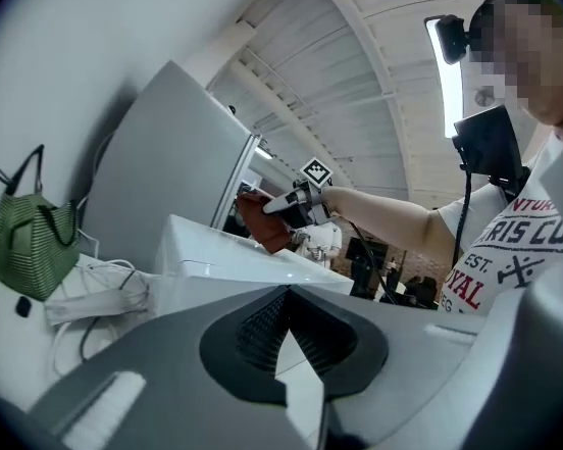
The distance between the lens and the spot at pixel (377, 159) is 2.45 m.
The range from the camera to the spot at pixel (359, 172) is 3.14 m.
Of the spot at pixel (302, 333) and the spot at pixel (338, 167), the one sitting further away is the spot at pixel (338, 167).
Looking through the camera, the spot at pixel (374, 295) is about 3.66 m away.
